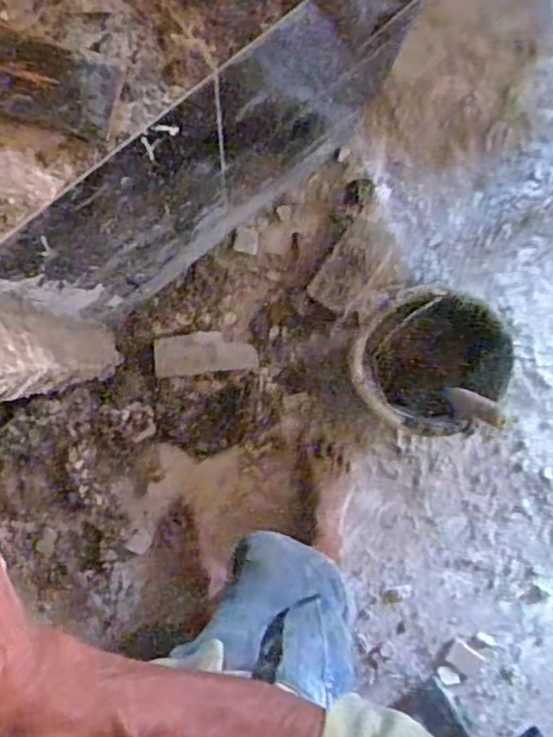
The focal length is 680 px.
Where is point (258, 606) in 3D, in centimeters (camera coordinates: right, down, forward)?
(-2.0, 22.7, 66.4)

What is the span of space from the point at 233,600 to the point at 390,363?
0.720 m

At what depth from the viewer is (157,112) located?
0.547m

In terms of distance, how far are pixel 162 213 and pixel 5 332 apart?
0.851 feet

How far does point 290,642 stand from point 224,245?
83.2cm

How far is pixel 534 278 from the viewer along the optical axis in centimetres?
136.1

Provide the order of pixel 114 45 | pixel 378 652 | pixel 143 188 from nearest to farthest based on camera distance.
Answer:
1. pixel 114 45
2. pixel 143 188
3. pixel 378 652

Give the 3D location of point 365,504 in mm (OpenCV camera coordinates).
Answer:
(158, 252, 1314)

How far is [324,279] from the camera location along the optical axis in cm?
129.1

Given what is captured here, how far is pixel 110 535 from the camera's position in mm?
1279

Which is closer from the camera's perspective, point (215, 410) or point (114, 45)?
point (114, 45)

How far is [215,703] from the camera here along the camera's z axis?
373 millimetres

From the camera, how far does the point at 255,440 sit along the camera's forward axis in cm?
129.4

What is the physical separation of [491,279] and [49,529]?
958mm

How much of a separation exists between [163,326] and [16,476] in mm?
403

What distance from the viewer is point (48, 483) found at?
1265 mm

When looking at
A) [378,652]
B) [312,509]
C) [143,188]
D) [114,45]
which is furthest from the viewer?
[378,652]

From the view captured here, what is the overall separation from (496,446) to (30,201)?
103.1 centimetres

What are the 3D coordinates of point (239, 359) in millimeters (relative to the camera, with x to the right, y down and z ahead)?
(-76, -18, 1311)

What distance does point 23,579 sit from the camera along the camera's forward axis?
1.232 meters

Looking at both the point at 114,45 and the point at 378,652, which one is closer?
the point at 114,45

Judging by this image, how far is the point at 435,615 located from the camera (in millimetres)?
1356

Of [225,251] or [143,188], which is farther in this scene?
[225,251]
